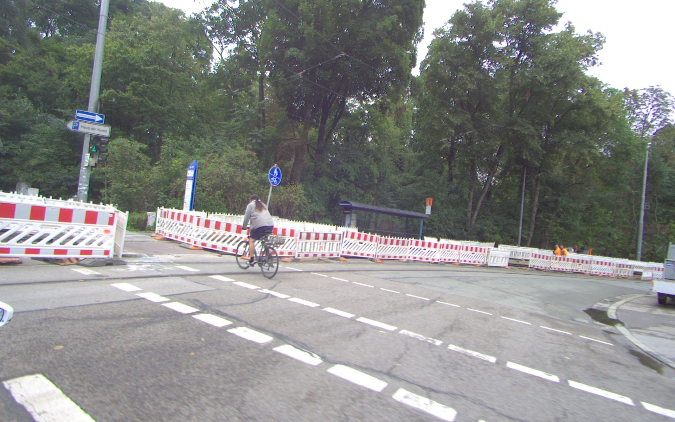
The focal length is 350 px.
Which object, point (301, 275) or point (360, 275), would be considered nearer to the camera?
point (301, 275)

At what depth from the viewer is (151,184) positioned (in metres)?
16.9

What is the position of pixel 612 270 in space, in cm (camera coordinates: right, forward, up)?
(1969, 2499, -345)

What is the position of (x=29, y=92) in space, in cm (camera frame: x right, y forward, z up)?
(-2106, 2360, 838)

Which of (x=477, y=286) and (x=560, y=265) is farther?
(x=560, y=265)

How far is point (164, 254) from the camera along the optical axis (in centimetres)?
910

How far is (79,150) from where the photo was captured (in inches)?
907

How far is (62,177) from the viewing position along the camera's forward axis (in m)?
21.2

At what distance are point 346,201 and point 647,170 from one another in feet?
103

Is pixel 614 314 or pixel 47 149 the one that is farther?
pixel 47 149

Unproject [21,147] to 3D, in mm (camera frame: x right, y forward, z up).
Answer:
(-19576, 21372, 4352)

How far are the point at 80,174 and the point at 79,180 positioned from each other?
18.8 inches

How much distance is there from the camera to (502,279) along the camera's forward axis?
1469 cm

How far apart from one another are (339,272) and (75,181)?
67.4 feet

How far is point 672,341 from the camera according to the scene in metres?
7.32

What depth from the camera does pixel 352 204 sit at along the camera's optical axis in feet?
70.2

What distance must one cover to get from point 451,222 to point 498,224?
21.9 ft

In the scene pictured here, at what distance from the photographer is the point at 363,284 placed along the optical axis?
8874 mm

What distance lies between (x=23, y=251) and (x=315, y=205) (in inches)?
619

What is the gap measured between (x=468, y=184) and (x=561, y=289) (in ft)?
54.9

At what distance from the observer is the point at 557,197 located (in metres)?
32.0

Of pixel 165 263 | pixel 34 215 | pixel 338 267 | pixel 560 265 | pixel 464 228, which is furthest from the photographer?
pixel 464 228

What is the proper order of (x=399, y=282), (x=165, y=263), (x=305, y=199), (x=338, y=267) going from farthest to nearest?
(x=305, y=199), (x=338, y=267), (x=399, y=282), (x=165, y=263)
